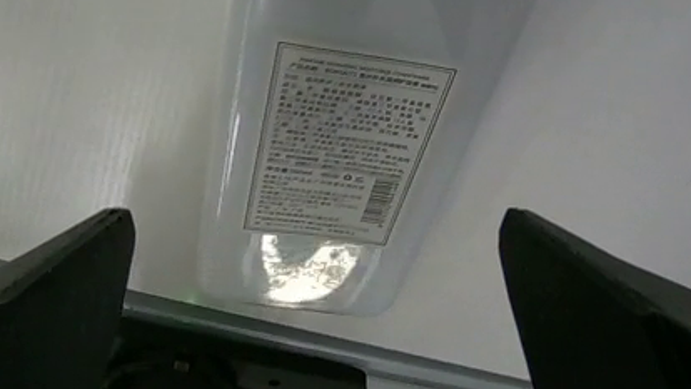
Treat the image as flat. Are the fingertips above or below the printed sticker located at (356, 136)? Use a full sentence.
In the image, the fingertips are below the printed sticker located at (356, 136).
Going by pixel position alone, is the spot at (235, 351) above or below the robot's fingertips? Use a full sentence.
The spot at (235, 351) appears below the robot's fingertips in the photo.
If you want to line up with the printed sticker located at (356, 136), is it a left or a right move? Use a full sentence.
Horizontally, the printed sticker located at (356, 136) is offset from the gripper to the right.
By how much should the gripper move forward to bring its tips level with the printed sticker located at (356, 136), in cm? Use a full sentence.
The along-axis distance from the fingertips to the printed sticker located at (356, 136) works out to 3.8 centimetres.
